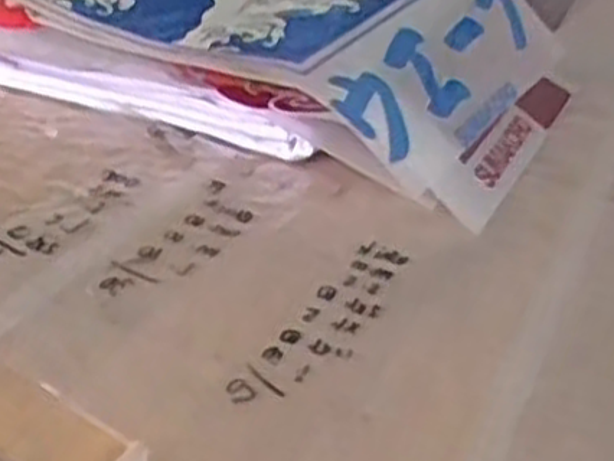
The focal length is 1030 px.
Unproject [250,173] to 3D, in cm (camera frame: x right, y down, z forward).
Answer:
(-3.2, -3.2, 57.7)

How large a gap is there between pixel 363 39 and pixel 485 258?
0.482 feet

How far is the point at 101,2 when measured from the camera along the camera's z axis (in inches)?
25.05

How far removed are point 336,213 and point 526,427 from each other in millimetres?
182

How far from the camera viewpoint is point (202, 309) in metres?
0.455

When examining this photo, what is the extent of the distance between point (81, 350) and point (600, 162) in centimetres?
36.1

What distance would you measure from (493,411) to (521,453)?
0.087 ft

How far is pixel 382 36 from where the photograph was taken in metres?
0.595

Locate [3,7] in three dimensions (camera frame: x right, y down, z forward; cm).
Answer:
(-19.7, -14.4, 65.0)

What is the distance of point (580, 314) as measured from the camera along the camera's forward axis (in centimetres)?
48.8

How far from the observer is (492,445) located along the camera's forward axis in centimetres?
39.4

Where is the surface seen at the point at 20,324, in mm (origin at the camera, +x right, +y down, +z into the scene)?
(-120, 40, 427)

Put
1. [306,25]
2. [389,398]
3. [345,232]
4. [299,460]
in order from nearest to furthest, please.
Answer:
[299,460], [389,398], [345,232], [306,25]

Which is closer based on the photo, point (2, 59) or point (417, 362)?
point (417, 362)

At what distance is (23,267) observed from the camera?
0.469 meters

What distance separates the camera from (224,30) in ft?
1.973

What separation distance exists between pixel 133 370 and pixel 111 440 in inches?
1.69

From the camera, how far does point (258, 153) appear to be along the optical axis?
1.981 ft

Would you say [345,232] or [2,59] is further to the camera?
[2,59]

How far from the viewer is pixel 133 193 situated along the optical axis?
0.539m

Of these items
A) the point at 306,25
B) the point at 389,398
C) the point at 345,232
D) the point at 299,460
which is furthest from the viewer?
the point at 306,25

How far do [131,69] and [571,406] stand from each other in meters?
0.336

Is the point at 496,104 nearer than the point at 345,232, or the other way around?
the point at 345,232
